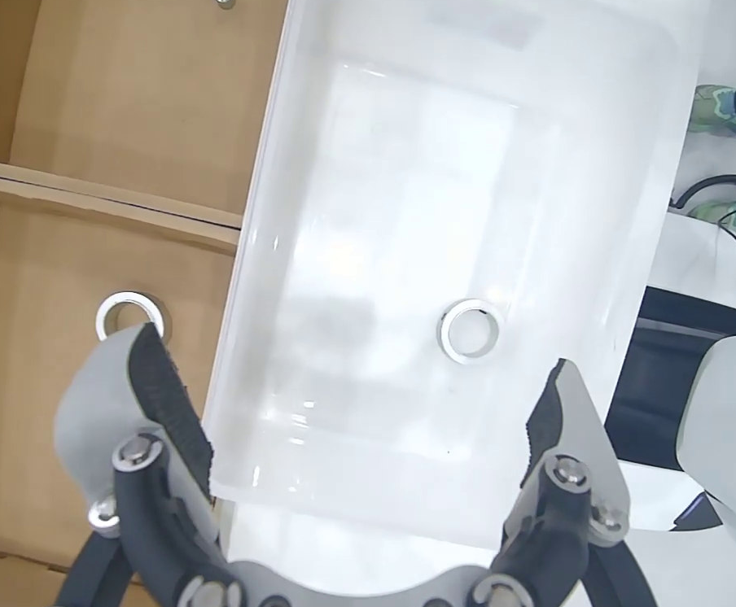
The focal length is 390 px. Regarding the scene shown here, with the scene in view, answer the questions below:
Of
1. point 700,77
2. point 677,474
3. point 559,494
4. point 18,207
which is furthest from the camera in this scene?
point 700,77

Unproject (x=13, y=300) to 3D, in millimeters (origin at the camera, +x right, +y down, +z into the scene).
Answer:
(-268, -4, 275)

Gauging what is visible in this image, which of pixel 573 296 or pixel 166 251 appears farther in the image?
pixel 573 296

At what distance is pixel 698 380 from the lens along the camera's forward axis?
36.8 centimetres

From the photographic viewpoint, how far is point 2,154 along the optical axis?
266 mm

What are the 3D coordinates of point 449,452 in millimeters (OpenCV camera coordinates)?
(65, 118, 301)

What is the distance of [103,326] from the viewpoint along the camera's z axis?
26.8 cm

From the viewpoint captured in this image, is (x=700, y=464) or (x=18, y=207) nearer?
(x=18, y=207)

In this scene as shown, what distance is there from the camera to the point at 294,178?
267 millimetres

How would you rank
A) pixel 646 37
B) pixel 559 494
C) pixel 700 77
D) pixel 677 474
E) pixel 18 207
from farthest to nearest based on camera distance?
pixel 700 77 > pixel 677 474 > pixel 18 207 > pixel 646 37 > pixel 559 494

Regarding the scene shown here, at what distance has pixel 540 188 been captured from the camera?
300 mm

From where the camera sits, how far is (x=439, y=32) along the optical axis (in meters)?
0.247

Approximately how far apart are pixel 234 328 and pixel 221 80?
0.193 metres

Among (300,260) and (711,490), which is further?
(711,490)

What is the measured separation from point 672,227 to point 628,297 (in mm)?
492

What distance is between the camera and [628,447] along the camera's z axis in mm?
664

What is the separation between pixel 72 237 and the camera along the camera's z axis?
277 mm

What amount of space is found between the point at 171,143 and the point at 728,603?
1.834 m

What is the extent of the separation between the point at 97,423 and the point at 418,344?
0.794 ft

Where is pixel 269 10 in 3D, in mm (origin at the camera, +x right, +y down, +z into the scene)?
(-68, -204, 280)

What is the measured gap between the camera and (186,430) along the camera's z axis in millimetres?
92

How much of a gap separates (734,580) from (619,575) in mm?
1687

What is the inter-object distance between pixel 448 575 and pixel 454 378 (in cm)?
24.6
